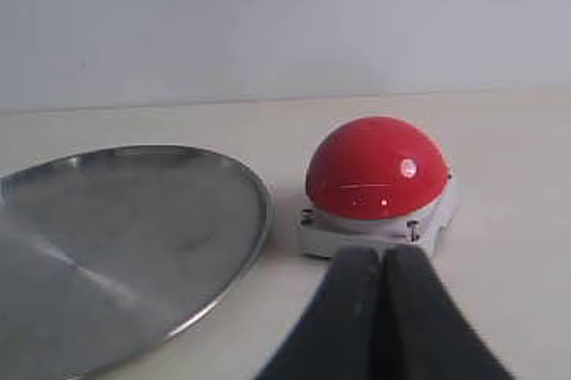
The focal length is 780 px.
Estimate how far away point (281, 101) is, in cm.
73.1
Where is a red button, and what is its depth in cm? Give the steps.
Location: (376, 169)
Opposite edges: (308, 168), (447, 168)
Size in pixels = 447 - 308 = 139 px
Physical size: about 8.7 cm
Distance = focal length * physical size / size in pixels = 780 * 8.7 / 139 = 48.8 cm
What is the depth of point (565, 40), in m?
0.673
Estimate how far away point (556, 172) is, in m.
0.559
